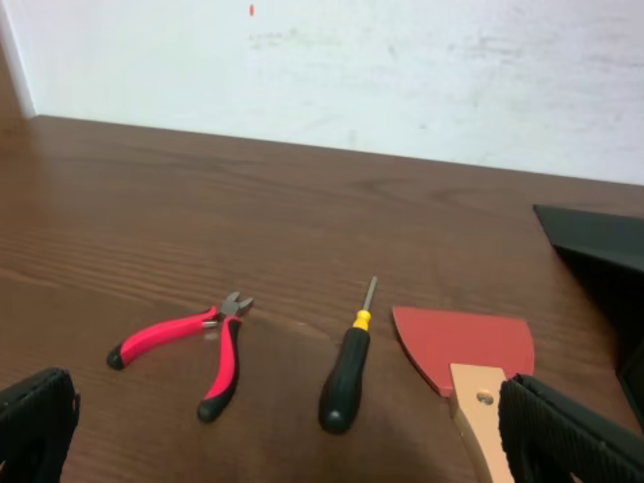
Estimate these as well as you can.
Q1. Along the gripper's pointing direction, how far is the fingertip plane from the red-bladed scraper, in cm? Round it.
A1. 16 cm.

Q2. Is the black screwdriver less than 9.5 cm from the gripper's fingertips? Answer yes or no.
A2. No.

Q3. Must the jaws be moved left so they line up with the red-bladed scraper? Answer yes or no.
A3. No.

